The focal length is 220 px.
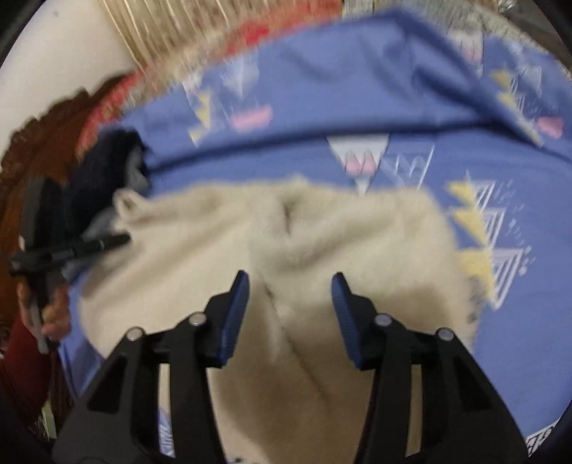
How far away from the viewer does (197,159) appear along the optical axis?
390 millimetres

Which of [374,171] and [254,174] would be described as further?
[254,174]

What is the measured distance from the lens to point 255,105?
332 mm

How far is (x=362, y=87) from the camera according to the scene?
9.99 inches

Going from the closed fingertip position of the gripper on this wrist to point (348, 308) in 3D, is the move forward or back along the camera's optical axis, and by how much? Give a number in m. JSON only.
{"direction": "back", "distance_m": 0.048}

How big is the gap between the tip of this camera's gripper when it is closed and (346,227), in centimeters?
5.2

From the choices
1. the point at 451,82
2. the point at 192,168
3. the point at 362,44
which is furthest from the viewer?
the point at 192,168

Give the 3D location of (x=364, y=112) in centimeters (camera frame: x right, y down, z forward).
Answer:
(10.2, -15.4, 25.7)

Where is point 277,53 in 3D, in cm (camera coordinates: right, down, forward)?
(-2.0, -30.2, 29.7)

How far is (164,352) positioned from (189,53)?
0.665 m

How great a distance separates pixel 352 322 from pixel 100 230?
21.46 inches

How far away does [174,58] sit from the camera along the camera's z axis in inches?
17.21

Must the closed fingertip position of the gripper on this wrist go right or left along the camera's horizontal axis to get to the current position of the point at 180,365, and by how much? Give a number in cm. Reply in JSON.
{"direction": "left", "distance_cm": 3.7}

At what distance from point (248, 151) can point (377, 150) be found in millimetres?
205

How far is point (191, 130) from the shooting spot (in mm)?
393

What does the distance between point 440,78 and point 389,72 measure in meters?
0.076

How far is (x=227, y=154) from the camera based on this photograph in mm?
363

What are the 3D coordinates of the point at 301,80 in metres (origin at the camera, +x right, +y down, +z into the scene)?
(0.020, -0.230, 0.292)

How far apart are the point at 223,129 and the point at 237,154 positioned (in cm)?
5.6

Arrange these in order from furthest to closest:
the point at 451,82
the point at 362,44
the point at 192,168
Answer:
the point at 192,168
the point at 362,44
the point at 451,82

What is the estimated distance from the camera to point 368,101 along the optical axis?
25.3 cm

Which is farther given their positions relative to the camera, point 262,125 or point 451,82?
point 262,125

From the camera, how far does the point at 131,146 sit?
419 mm

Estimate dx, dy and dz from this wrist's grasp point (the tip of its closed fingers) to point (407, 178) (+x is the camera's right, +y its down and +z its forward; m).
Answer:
(0.132, -0.091, 0.091)

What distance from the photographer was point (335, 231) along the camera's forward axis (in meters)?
0.140

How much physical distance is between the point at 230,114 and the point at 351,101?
0.219m
